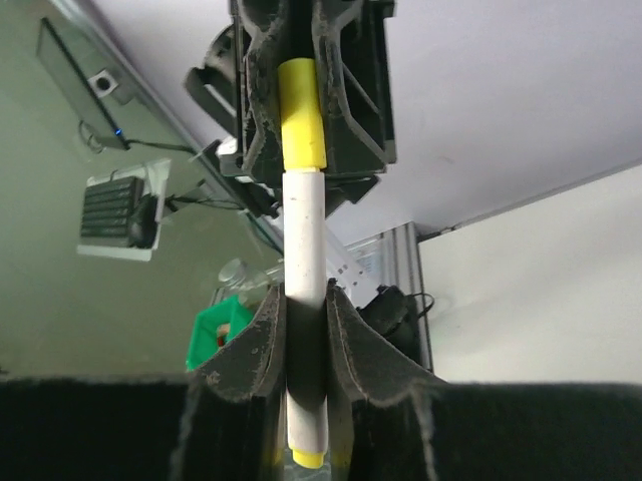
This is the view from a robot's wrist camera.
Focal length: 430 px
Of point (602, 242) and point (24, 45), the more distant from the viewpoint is point (24, 45).
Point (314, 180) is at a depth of 130 millimeters.
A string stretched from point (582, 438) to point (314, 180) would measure 106 millimeters.
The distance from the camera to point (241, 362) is 81 millimeters.
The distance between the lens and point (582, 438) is 32 millimeters.
